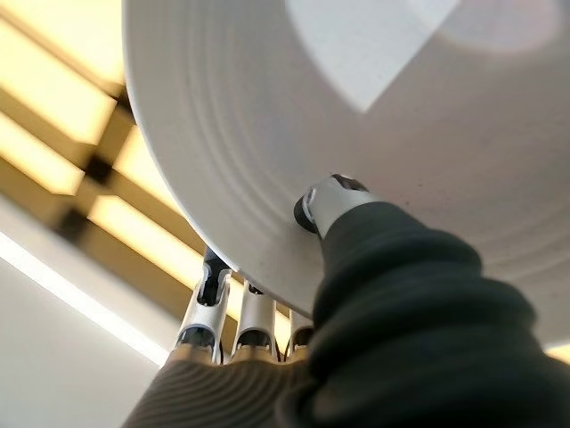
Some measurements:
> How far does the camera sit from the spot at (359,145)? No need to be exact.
Approximately 14 centimetres
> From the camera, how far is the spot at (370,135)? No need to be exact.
Approximately 14 centimetres
